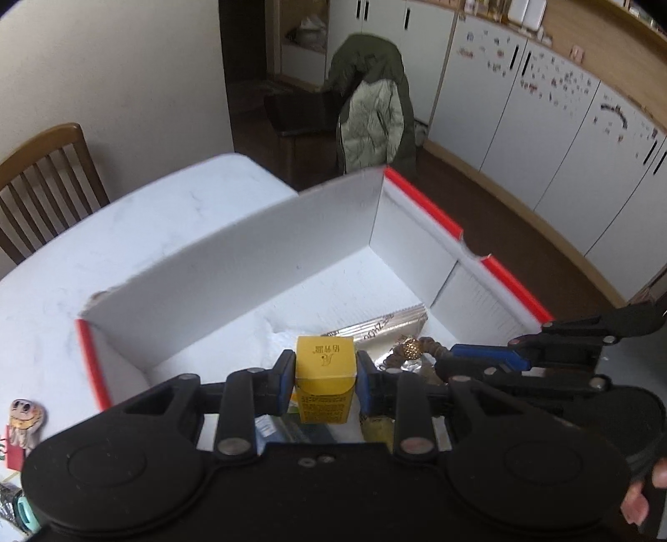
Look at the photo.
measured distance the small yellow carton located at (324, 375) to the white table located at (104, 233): 38.0 cm
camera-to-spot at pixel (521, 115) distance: 117.9 cm
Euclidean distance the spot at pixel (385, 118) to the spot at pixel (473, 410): 118.7 cm
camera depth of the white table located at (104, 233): 34.1 cm
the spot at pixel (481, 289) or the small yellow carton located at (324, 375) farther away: The spot at pixel (481, 289)
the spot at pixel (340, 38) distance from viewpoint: 170.3 cm
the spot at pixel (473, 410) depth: 7.1 cm
